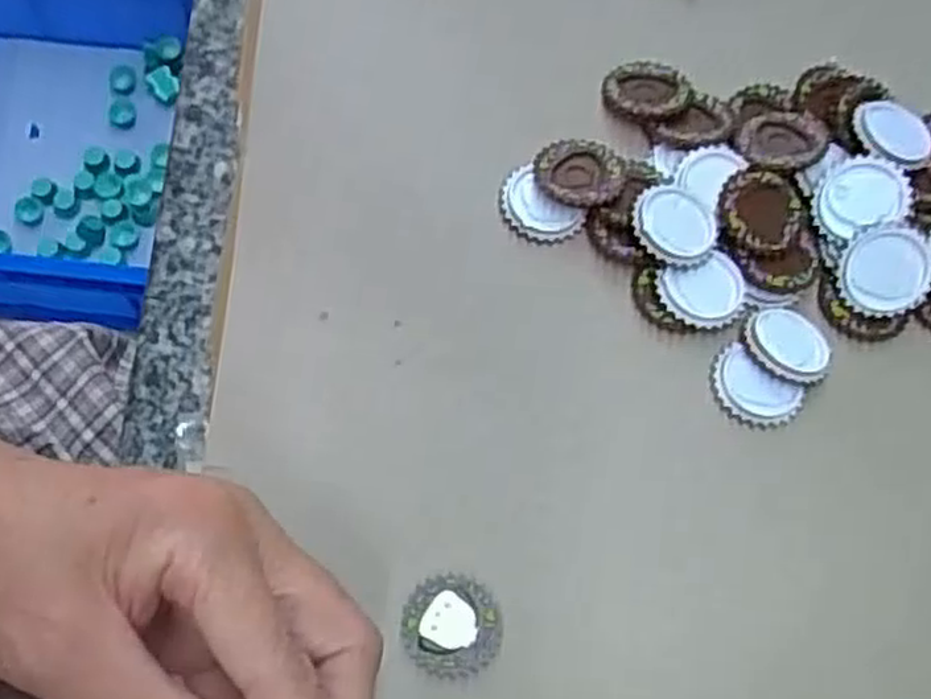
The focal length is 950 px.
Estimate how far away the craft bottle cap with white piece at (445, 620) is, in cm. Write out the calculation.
Edges: (451, 573), (451, 680)
Physical span ≈ 3.1 cm
Span in the image = 680 − 573 = 107 px
Depth = focal length × physical span ÷ span in the image = 950 × 3.1 ÷ 107 = 27.5 cm
